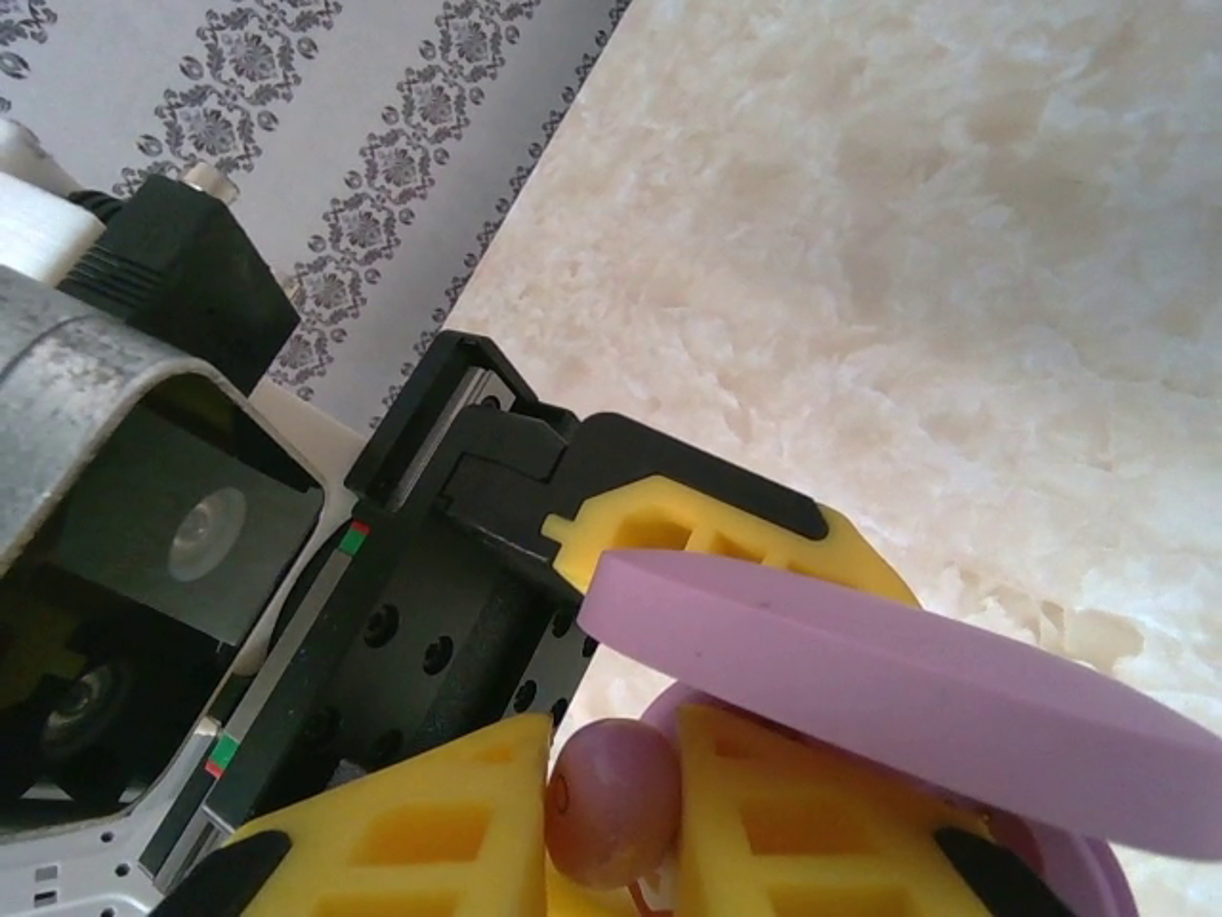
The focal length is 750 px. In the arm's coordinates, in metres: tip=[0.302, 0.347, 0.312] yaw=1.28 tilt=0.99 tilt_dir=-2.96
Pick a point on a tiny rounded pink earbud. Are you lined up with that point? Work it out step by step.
Tiny rounded pink earbud: at (611, 799)
Spot straight below the gripper: (616, 750)
Gap right in the picture ~ 0.007 m
Gap up in the picture ~ -0.005 m
Picture right, in the arm's axes = (cos(yaw), sin(yaw)) = (cos(1.28), sin(1.28)) = (0.287, 0.958)
Picture up, in the arm's axes = (-sin(yaw), cos(yaw)) = (-0.958, 0.287)
Move = gap right * picture right + gap up * picture up = 0.007 * (0.287, 0.958) + (-0.005) * (-0.958, 0.287) = (0.007, 0.005) m
New position = tip + move = (0.302, 0.347) + (0.007, 0.005) = (0.309, 0.352) m
Length of the move = sqrt(0.007**2 + 0.005**2) = 0.009 m
Lined up (within 0.02 m)? 0.009 < 0.02, so yes
